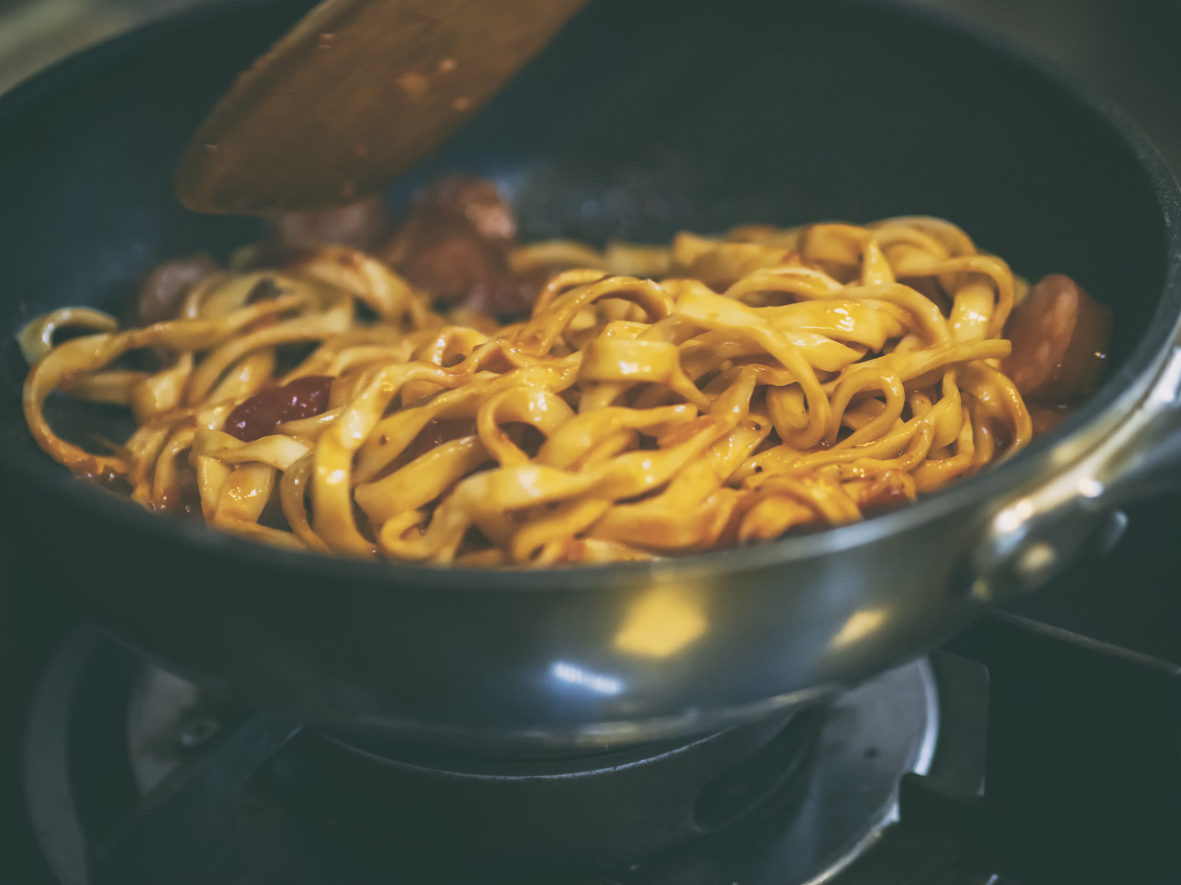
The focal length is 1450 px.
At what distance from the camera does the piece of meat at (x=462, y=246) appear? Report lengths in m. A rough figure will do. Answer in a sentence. The depth at the piece of meat at (x=462, y=246) is 0.31 meters.
